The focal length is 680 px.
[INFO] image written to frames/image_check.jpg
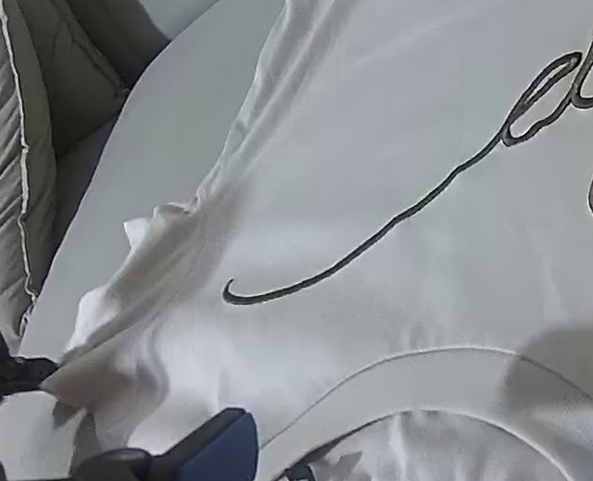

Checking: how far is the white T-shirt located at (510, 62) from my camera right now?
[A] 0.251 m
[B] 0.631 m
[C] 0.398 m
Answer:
A
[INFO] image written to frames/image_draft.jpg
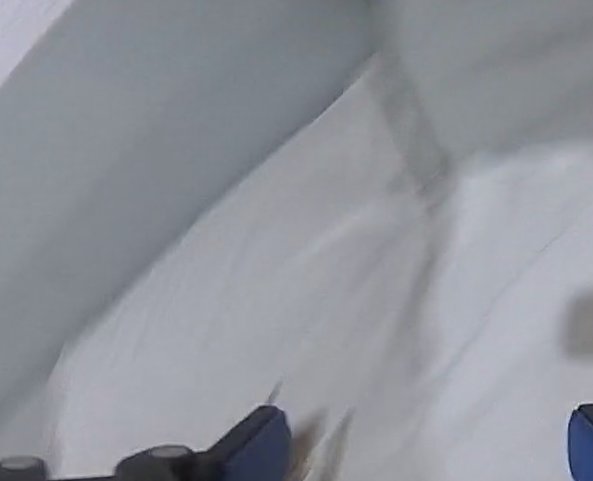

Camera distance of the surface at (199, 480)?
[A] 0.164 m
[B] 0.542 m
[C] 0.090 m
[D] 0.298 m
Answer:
C
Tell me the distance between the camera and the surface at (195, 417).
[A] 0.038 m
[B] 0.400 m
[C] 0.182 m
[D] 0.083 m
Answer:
B
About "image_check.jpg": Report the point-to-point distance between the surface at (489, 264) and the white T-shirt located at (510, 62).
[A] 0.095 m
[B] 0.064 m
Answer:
A
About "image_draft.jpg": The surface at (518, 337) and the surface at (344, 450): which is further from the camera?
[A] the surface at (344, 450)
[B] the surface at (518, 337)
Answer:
A
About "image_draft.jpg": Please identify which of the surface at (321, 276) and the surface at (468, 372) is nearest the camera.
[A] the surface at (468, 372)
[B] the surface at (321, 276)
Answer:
A
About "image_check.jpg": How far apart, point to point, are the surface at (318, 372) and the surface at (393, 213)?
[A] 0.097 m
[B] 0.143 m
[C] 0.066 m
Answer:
C
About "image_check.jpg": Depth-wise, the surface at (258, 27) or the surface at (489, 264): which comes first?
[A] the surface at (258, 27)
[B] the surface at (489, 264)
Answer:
B
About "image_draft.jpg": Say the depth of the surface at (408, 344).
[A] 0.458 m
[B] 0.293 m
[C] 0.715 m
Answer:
B
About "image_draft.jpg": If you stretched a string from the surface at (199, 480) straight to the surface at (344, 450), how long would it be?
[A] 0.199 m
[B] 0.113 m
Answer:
A
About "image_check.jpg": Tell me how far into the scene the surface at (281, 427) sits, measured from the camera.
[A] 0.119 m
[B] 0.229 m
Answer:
B
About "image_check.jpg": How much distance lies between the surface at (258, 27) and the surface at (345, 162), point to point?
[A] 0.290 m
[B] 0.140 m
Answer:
A
